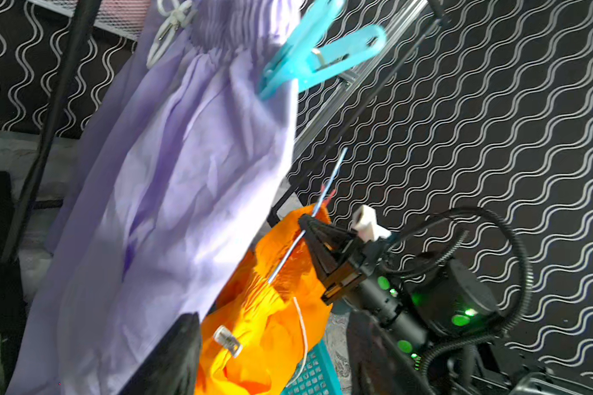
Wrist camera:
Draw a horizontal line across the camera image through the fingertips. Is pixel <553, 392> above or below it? Below.
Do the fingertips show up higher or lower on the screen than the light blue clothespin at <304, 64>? Lower.
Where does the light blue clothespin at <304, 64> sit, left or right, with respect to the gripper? Right.
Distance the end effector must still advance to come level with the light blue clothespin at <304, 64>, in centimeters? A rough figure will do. Around 6 centimeters.
